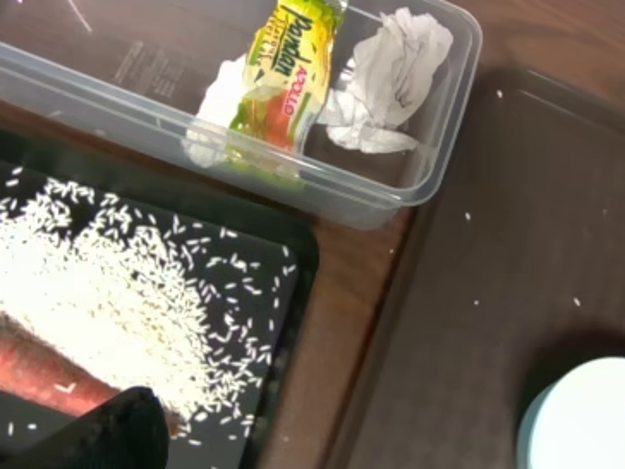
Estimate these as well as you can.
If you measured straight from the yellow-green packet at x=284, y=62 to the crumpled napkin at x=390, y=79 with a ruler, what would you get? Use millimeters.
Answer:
69
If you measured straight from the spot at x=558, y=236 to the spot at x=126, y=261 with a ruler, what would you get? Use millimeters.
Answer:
295
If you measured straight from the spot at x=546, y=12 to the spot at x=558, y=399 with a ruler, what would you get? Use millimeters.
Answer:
316
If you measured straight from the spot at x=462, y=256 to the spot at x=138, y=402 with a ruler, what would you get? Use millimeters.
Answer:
315
